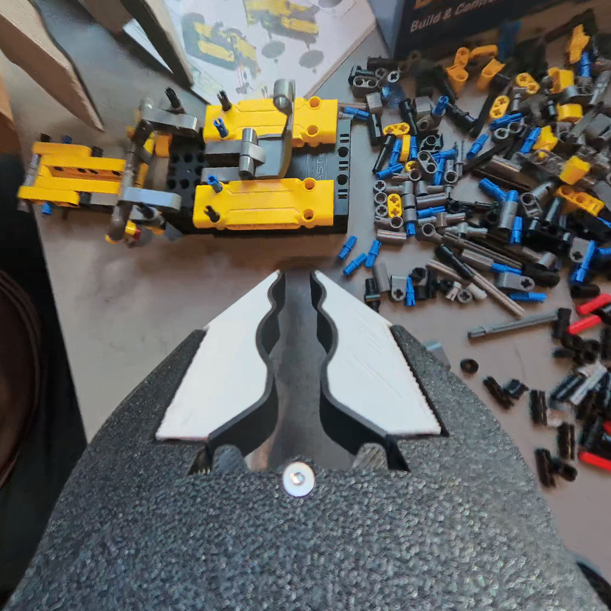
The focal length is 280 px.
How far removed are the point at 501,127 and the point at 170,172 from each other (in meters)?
0.195

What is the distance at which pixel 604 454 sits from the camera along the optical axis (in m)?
0.133

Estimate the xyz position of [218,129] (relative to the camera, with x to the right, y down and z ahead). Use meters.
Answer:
(-0.045, -0.091, 0.142)

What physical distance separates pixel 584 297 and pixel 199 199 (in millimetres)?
206

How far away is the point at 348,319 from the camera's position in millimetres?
101

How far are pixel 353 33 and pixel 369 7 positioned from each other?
0.022 meters

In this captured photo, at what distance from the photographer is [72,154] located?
17.5cm

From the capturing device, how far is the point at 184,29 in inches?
7.60

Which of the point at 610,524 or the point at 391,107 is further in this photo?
the point at 391,107

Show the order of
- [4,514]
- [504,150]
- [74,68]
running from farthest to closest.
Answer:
[4,514] → [504,150] → [74,68]

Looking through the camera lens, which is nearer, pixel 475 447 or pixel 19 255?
pixel 475 447

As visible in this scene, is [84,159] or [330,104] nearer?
[330,104]

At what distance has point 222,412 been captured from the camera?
0.223 feet

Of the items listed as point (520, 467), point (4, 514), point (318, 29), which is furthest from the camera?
point (4, 514)

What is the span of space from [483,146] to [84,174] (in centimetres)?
25.4

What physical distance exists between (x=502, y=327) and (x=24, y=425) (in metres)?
0.411

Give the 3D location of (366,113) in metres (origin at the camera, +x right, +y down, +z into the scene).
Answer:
(0.038, -0.120, 0.172)

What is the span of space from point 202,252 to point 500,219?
0.569 feet

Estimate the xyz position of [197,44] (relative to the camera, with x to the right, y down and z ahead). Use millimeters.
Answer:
(-77, -184, 193)

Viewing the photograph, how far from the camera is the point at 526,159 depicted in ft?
0.500

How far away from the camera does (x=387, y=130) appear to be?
172mm

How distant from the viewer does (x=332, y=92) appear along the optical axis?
7.19 inches

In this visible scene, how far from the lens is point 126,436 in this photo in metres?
0.062
